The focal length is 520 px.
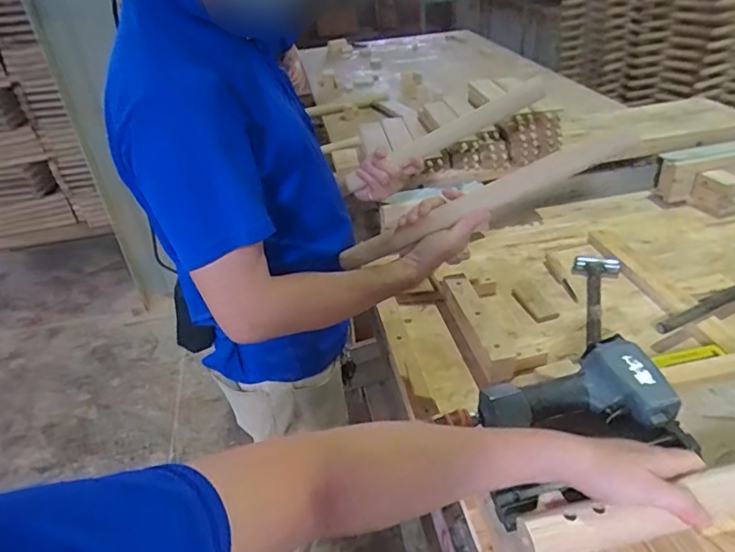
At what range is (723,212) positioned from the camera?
3.967 feet

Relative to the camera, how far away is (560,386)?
585mm

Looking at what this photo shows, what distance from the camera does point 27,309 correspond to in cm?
226.1

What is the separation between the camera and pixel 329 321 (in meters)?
0.713

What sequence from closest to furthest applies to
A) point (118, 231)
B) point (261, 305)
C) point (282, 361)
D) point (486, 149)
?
point (261, 305) → point (282, 361) → point (486, 149) → point (118, 231)

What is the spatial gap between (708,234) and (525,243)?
394 mm

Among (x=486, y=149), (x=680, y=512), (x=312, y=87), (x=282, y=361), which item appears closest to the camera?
(x=680, y=512)

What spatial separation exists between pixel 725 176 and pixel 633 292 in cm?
44.6

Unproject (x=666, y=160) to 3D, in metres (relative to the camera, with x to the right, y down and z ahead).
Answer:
(0.727, -0.280, 1.259)

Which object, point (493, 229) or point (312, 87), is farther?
point (312, 87)

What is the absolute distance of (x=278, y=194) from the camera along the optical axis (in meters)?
0.719

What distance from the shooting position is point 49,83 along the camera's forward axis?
1785 mm

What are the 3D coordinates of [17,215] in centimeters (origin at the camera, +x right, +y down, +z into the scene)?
(-160.9, -28.0, 238.2)

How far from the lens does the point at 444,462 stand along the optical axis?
0.385 meters

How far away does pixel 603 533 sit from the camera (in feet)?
1.316

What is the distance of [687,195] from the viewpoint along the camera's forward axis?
1.254 m

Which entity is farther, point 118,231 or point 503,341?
point 118,231

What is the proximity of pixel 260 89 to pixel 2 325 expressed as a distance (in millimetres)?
2062

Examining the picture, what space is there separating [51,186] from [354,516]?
2.434 m

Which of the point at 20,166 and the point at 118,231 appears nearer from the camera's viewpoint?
the point at 20,166

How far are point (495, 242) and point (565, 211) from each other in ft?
0.770

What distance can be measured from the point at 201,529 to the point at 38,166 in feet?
8.011

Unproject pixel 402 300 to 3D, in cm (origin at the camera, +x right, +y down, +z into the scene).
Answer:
(7.1, 5.0, 105.4)
